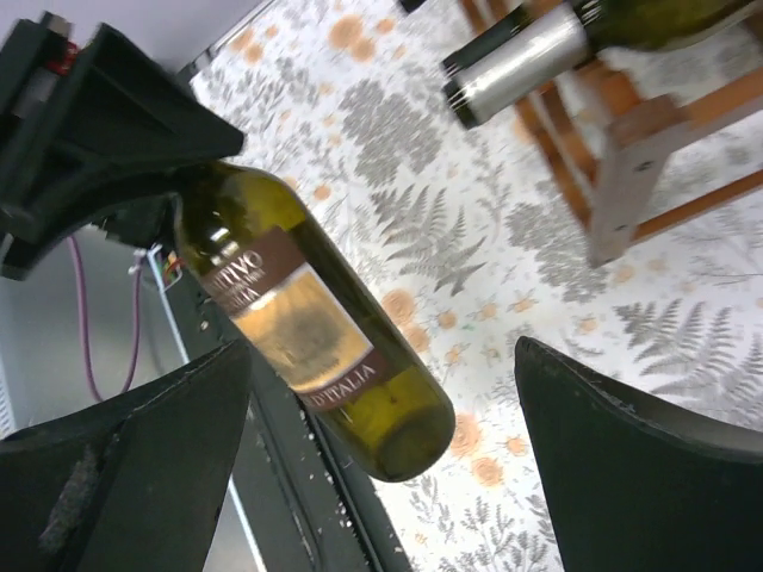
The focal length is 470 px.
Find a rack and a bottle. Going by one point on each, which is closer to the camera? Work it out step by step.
Rack: at (645, 130), depth ~ 19.5 cm
Bottle: at (258, 250), depth ~ 23.5 cm
Comparison: 19.5 < 23.5
Closer: rack
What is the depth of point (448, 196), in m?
0.510
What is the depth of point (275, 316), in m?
0.243
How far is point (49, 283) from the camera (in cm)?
72.8
